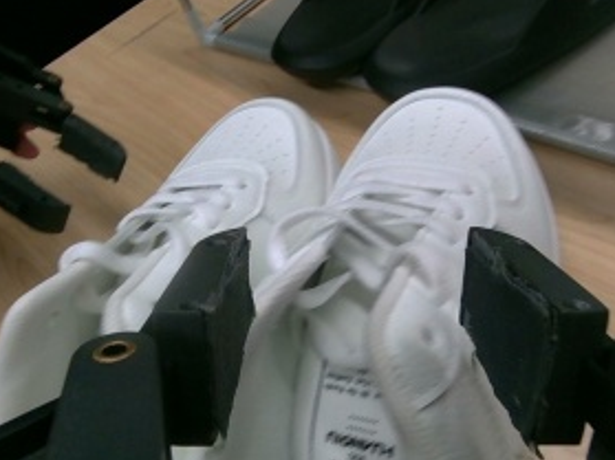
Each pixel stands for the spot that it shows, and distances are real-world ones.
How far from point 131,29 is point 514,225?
494mm

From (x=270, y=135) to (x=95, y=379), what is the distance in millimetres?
195

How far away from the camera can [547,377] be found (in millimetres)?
72

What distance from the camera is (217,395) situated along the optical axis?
0.076 meters

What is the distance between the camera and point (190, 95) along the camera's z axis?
40.8cm

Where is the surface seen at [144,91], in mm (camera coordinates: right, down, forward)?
(-147, -125, 436)

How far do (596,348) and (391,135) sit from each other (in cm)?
16.2

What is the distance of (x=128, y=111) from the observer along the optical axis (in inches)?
16.61

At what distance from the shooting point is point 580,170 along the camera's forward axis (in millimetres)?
249

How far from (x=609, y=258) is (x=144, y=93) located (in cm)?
38.4

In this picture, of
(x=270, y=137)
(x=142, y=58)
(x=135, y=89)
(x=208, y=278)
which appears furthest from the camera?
(x=142, y=58)

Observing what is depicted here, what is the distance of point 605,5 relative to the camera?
0.288m

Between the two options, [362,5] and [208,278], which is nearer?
[208,278]

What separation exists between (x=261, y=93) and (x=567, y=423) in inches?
13.54

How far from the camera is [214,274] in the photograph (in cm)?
8.4

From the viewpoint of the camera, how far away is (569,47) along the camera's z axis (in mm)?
287

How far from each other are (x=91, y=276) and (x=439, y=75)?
21.1 centimetres

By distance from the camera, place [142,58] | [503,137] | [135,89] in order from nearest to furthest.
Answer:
[503,137], [135,89], [142,58]

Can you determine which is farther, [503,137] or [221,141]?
[221,141]

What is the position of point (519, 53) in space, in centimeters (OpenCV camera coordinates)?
(12.1, -10.0, 27.1)

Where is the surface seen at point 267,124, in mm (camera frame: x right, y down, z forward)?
(-21, -55, 252)

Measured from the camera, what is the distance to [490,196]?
18.4 centimetres

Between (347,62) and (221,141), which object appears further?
(347,62)
